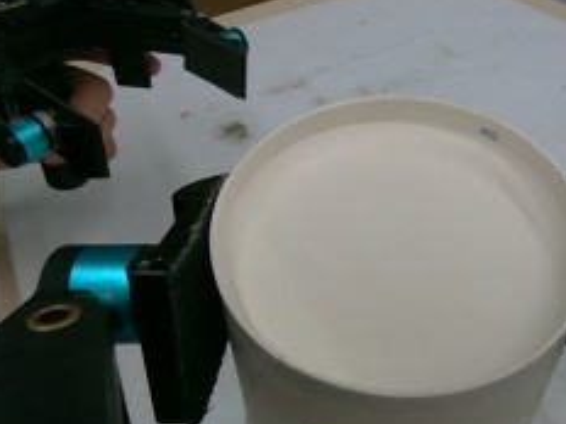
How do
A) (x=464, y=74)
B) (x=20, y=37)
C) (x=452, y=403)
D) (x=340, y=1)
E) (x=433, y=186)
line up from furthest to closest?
(x=340, y=1) > (x=464, y=74) > (x=20, y=37) > (x=433, y=186) > (x=452, y=403)

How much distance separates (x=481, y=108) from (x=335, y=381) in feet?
1.249

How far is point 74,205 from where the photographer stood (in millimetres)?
378

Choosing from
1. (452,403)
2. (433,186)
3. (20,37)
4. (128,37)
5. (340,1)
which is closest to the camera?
(452,403)

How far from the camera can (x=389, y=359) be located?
0.071m

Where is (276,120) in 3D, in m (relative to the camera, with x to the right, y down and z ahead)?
(-0.003, -0.071, 0.423)

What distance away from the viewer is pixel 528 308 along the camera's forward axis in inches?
2.86

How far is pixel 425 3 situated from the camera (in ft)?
1.823

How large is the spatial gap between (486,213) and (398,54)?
42.9 centimetres

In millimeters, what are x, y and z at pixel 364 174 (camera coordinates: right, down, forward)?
(14, -6, 90)

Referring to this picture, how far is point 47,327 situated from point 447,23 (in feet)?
1.725

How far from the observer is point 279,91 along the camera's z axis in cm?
45.6

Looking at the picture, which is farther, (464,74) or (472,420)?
(464,74)

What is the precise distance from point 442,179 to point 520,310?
2.6 cm

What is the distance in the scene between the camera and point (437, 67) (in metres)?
0.455

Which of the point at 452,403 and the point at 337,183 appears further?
the point at 337,183

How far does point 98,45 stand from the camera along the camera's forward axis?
0.269 metres

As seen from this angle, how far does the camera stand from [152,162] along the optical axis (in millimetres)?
404

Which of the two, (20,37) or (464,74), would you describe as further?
(464,74)

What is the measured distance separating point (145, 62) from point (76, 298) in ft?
0.728

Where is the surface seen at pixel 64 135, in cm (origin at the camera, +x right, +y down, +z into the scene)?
(-7.4, -2.6, 19.4)

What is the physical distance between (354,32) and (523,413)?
0.494 meters

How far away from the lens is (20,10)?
24.0 centimetres
